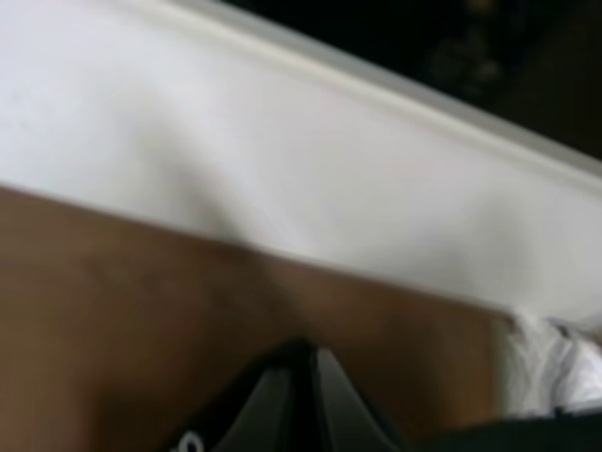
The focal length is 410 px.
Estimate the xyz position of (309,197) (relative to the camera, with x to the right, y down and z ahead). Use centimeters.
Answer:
(1.3, -4.4, 64.4)

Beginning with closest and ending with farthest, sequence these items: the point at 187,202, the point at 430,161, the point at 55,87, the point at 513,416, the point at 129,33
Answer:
1. the point at 129,33
2. the point at 55,87
3. the point at 430,161
4. the point at 187,202
5. the point at 513,416

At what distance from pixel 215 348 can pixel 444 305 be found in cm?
49.4

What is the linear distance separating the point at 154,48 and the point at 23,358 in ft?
1.377

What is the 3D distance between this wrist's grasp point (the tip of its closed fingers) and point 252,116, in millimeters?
472

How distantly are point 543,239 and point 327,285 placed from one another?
1.287 ft

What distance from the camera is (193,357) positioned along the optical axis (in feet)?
1.968

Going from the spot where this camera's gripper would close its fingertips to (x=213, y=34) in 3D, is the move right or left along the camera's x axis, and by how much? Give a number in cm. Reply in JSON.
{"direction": "left", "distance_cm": 9.6}

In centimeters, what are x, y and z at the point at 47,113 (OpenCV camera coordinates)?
(-33.4, -14.7, 53.2)

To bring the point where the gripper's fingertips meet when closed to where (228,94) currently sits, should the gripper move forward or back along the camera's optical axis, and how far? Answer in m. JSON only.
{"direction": "forward", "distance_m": 0.411}

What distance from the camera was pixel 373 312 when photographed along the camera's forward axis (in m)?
0.773

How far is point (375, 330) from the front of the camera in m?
0.751

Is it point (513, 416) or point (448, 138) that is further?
point (513, 416)

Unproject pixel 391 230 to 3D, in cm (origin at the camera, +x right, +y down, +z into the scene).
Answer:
(15.7, 0.8, 70.4)

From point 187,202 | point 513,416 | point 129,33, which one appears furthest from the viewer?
point 513,416

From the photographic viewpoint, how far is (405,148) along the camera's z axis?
565 mm

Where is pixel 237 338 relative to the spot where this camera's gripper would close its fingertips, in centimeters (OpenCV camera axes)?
(-9.9, 14.3, 54.7)

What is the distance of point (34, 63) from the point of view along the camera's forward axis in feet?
1.569

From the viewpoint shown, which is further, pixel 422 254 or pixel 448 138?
pixel 422 254

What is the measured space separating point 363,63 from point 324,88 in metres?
0.056

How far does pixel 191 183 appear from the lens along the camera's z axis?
627 mm

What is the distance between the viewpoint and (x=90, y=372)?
0.537m

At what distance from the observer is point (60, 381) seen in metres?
0.518

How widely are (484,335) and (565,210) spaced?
326 mm

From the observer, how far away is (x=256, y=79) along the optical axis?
1.603ft

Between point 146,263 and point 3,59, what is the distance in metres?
0.328

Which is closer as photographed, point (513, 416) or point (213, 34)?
point (213, 34)
